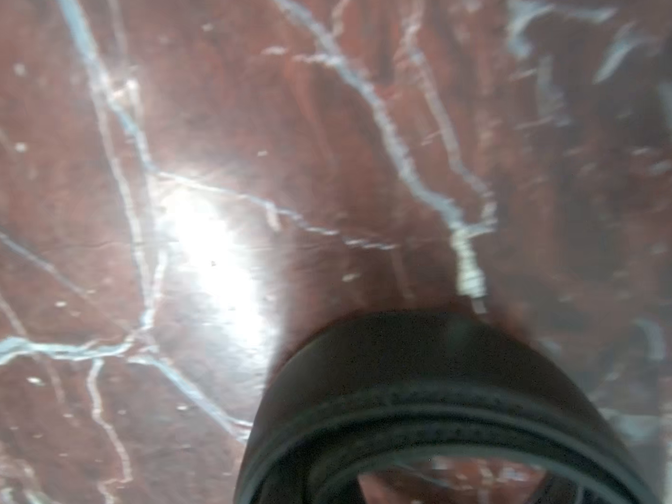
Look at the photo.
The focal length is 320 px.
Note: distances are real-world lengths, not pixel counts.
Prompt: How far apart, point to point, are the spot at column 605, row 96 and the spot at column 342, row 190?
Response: 0.063 m

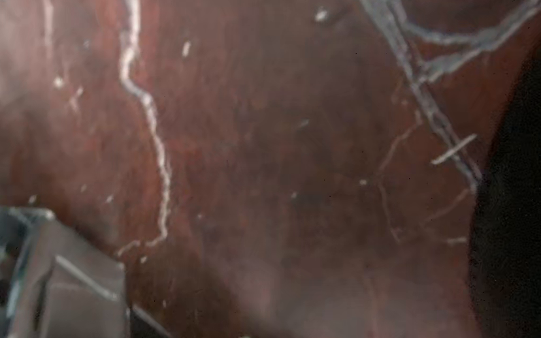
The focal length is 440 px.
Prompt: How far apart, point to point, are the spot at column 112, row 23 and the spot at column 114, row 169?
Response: 0.025 m

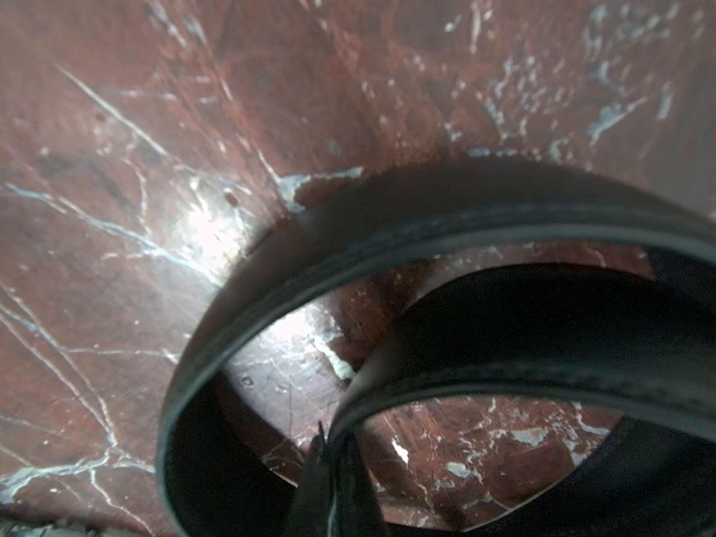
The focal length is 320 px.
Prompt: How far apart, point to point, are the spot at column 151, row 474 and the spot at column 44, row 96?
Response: 0.140 m

